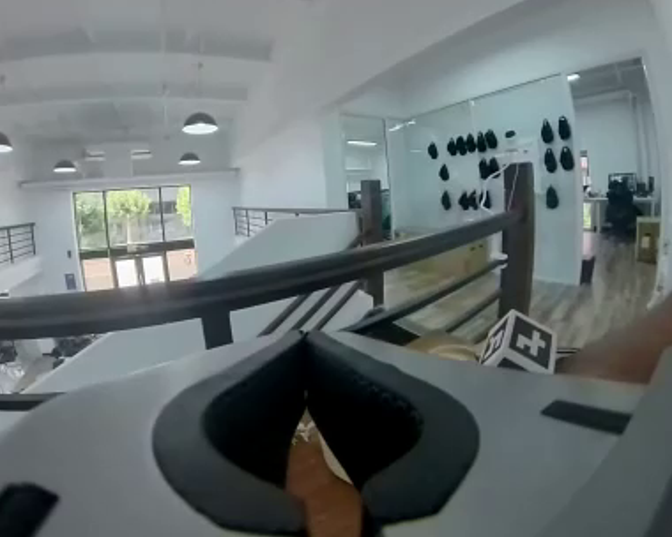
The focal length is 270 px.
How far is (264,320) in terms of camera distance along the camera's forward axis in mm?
1950

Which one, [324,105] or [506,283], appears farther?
[324,105]

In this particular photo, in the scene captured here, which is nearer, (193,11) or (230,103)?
(193,11)

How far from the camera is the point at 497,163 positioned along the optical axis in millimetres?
2952

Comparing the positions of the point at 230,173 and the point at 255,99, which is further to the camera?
the point at 230,173

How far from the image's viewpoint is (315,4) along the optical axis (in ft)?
6.958

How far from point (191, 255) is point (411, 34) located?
6.498 metres

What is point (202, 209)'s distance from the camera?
18.719 feet

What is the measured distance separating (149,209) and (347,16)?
19.348 feet

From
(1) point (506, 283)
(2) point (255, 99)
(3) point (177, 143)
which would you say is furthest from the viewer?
(3) point (177, 143)

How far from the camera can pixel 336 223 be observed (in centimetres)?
232.5

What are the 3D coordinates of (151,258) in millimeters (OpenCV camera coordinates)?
(-4613, -56, 5837)

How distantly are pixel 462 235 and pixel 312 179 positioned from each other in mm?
2907

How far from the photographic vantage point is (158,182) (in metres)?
5.065

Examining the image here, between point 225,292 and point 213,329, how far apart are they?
97 millimetres

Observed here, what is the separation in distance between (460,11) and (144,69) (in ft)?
14.747

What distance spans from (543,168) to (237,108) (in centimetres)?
552.9

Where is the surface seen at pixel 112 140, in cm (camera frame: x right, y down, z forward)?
(-500.7, -264.7, 424.2)

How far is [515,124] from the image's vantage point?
102.96 inches

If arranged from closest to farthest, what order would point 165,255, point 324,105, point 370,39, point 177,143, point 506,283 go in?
1. point 506,283
2. point 370,39
3. point 324,105
4. point 177,143
5. point 165,255

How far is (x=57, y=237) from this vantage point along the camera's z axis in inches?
186.48

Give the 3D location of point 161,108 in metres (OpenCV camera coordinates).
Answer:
(-3.481, -3.085, 3.980)

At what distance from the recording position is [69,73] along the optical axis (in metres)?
2.140
